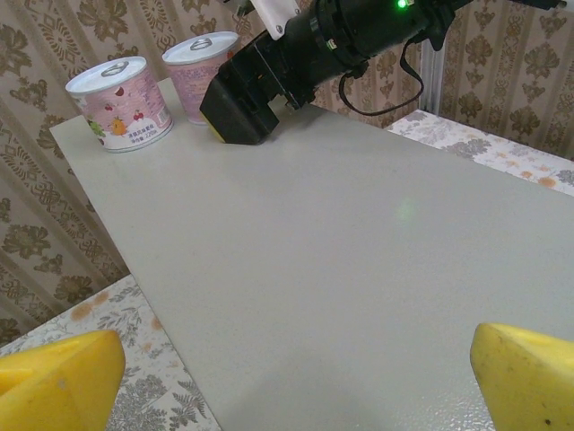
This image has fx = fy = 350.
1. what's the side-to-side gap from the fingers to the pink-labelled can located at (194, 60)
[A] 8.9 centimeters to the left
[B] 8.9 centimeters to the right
A
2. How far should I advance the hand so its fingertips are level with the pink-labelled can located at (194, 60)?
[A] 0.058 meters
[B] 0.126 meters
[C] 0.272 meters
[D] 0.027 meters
C
